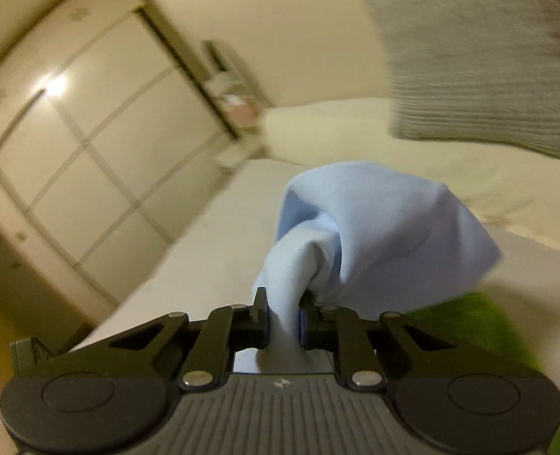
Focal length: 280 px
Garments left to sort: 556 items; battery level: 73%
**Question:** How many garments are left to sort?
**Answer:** 556 items

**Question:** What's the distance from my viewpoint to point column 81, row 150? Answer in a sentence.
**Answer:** I'd estimate 1.69 metres.

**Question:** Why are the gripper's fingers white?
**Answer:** They aren't white; they're black.

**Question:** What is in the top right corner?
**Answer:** It is a grey, ribbed-looking piece of fabric, probably a cushion or pillow.

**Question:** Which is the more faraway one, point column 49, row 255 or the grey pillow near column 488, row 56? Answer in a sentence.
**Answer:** Point column 49, row 255 is deeper.

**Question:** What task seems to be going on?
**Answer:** The gripper seems to be picking up or moving a piece of cloth.

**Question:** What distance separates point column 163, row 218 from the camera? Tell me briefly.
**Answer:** 2.07 metres or so.

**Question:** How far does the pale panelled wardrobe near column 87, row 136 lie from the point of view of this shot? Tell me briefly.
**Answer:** Around 1.69 metres.

